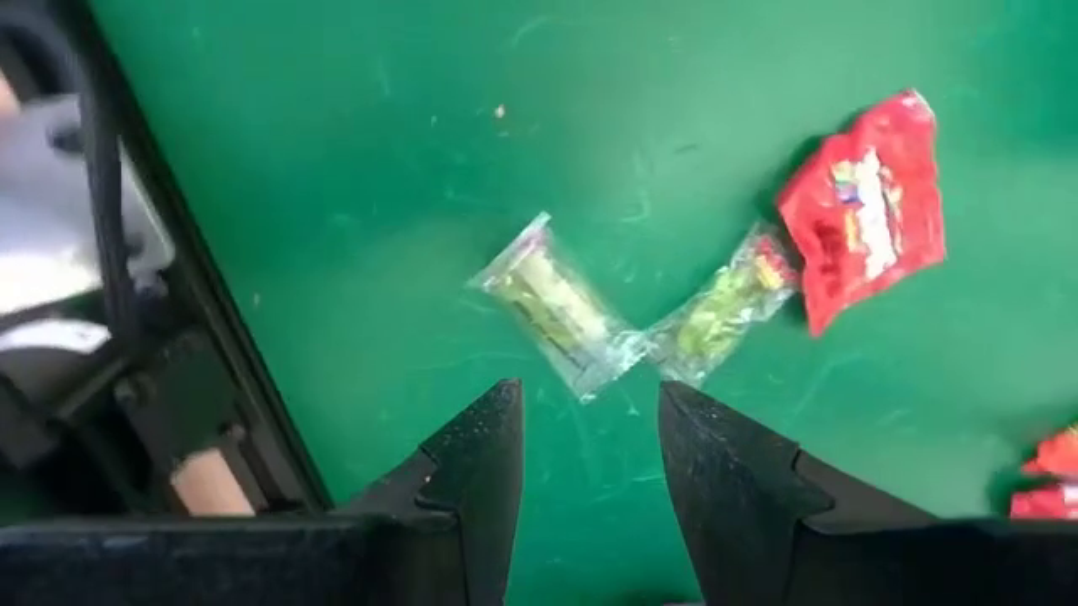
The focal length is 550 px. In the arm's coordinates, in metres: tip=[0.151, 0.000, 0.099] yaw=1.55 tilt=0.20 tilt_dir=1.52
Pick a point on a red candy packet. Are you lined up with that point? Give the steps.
Red candy packet: at (859, 201)
Where the gripper would land: (518, 268)
Error right in the picture ≈ 0.133 m
Error up in the picture ≈ 0.022 m
Picture right, in the arm's axes = (cos(yaw), sin(yaw)) = (cos(1.55), sin(1.55)) = (0.021, 1.000)
Picture up, in the arm's axes = (-sin(yaw), cos(yaw)) = (-1.000, 0.021)
Move = error right * picture right + error up * picture up = 0.133 * (0.021, 1.000) + 0.022 * (-1.000, 0.021) = (-0.019, 0.133) m
Goal = tip + move = (0.151, 0.000) + (-0.019, 0.133) = (0.132, 0.133) m
Distance to move = sqrt((-0.019)^2 + 0.133^2) = 0.134 m
Lined up (within 0.02 m)? 0.134 >= 0.02, so no
